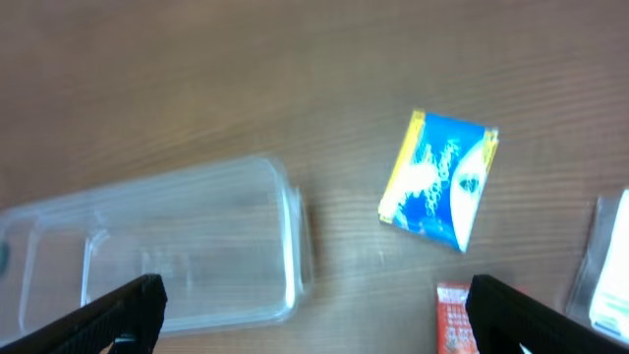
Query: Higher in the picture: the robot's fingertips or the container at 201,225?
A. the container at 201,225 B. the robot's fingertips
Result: A
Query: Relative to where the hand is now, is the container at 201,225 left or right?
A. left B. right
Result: A
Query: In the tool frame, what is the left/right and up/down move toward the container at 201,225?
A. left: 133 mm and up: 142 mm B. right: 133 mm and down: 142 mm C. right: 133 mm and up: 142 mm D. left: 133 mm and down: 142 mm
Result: D
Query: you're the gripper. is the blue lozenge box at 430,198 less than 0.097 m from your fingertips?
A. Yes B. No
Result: B
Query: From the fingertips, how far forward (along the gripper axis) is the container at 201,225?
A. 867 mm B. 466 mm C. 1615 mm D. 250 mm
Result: D
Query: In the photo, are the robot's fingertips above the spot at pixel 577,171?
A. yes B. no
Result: B
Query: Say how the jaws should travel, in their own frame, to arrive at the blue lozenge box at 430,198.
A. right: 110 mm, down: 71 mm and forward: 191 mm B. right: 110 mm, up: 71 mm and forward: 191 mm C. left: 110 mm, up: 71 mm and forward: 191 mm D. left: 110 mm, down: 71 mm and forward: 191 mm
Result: A
